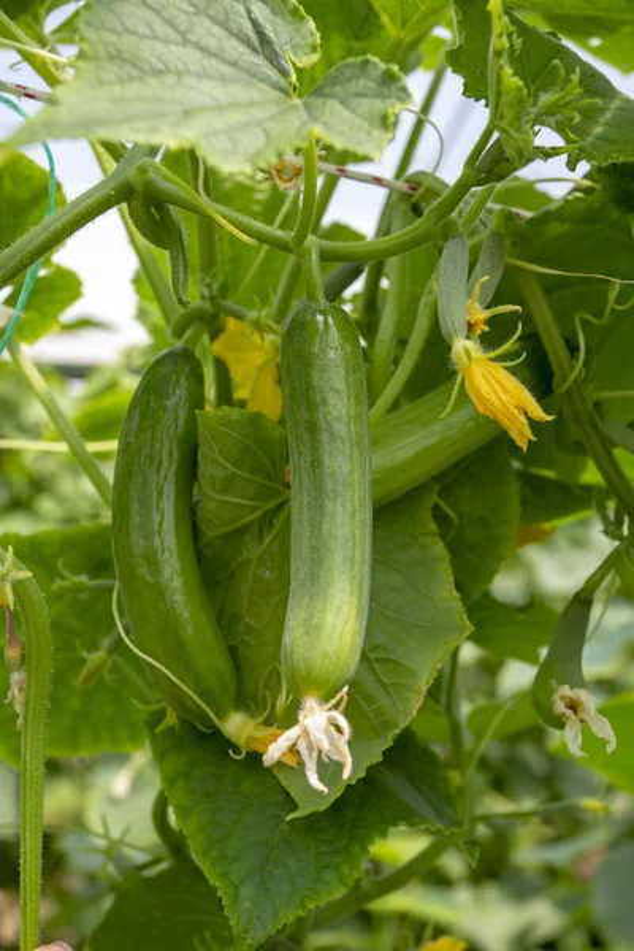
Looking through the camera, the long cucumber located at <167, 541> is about 75.1 cm away.
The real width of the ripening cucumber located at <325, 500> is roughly 3.0 cm.
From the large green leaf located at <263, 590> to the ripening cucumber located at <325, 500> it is 12.9 cm.
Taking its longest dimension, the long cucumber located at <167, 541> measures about 15.2 cm.
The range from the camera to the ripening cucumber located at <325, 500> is 66.5 cm.
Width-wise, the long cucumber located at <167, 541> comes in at 3.4 cm.
